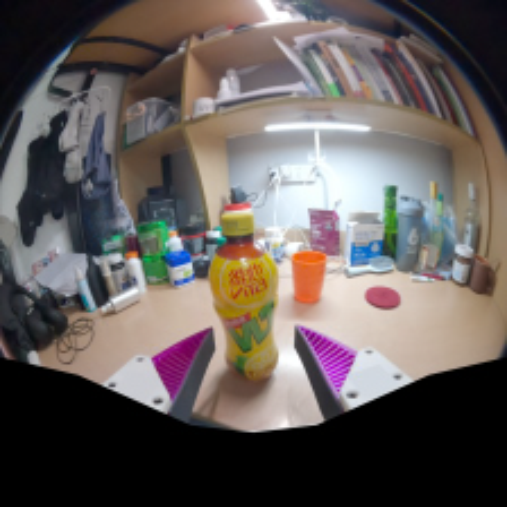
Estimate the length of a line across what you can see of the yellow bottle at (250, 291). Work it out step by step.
Physical span ≈ 6.0 cm
Edge pixels: (211, 291), (277, 291)
Span in the image = 277 − 211 = 66 px
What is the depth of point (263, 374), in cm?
20.2
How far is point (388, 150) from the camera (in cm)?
59.2
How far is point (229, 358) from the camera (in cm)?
20.6
